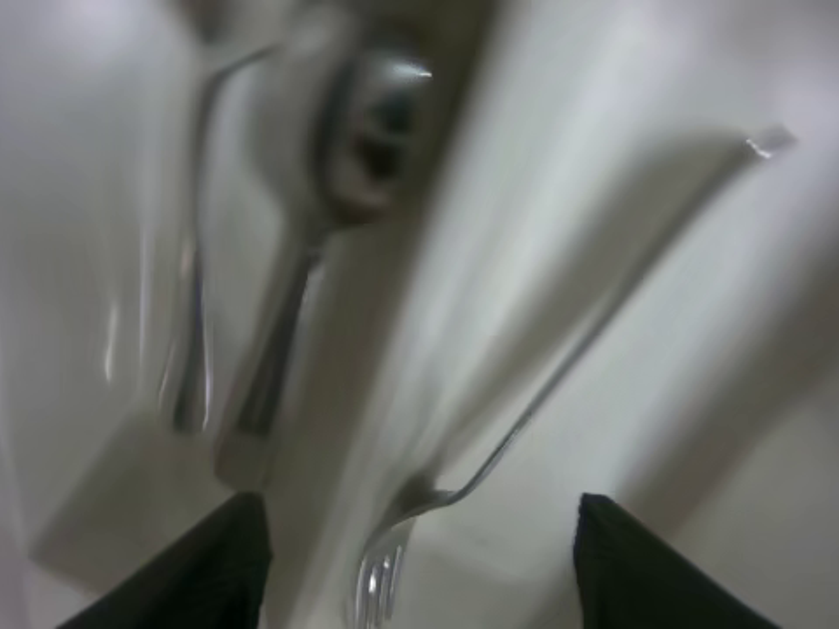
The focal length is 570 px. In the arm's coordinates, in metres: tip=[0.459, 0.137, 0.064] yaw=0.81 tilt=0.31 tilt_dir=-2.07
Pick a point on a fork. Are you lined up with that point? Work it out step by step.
Fork: at (416, 500)
Where the gripper would land: (491, 327)
Error right in the picture: about -0.019 m
Error up in the picture: about -0.069 m
Picture right, in the arm's axes = (cos(yaw), sin(yaw)) = (cos(0.81), sin(0.81)) = (0.689, 0.724)
Picture up, in the arm's axes = (-sin(yaw), cos(yaw)) = (-0.724, 0.689)
Move = error right * picture right + error up * picture up = -0.019 * (0.689, 0.724) + (-0.069) * (-0.724, 0.689) = (0.037, -0.061) m
Goal = tip + move = (0.459, 0.137) + (0.037, -0.061) = (0.496, 0.076) m
Length of the move = sqrt(0.037^2 + (-0.061)^2) = 0.071 m
Lined up (within 0.02 m)? 0.071 >= 0.02, so no
